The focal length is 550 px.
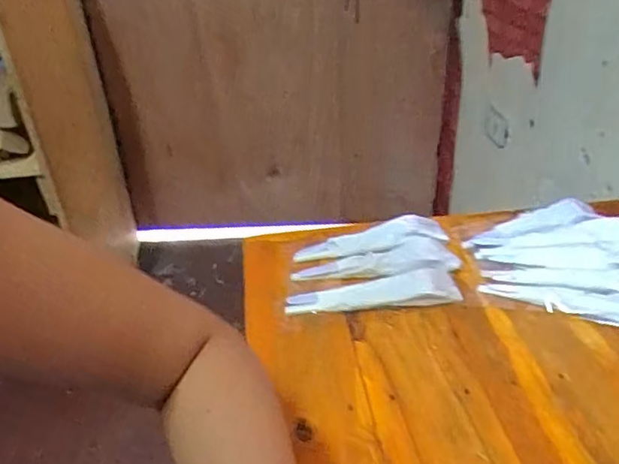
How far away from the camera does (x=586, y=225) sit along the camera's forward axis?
53.4cm

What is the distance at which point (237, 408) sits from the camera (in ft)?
0.91

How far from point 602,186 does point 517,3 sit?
14.97 inches

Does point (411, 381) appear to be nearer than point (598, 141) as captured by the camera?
Yes

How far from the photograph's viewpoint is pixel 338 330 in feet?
1.51

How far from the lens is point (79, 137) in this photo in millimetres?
1364

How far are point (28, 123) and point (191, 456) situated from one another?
3.184ft

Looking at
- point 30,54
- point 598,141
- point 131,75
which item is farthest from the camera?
point 131,75

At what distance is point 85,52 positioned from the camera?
1359 mm

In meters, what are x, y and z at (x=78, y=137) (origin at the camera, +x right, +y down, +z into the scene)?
(-0.575, -0.235, 1.364)

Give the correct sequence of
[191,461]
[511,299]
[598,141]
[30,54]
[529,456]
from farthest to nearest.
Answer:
[30,54]
[598,141]
[511,299]
[529,456]
[191,461]

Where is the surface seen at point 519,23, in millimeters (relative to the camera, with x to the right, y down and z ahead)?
(417, -414, 1089)

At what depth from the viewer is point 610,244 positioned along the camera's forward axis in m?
0.51

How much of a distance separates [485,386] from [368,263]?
158 millimetres

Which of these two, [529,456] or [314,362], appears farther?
[314,362]

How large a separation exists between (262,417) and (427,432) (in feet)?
0.49

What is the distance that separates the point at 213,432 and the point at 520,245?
37.1cm

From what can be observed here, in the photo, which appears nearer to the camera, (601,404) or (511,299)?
(601,404)

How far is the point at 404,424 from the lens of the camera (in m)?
0.38

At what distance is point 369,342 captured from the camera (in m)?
0.45

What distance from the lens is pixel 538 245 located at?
1.715 ft

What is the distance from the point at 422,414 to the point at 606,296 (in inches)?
7.76

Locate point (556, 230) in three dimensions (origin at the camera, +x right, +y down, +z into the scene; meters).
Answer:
(0.241, -0.001, 0.535)
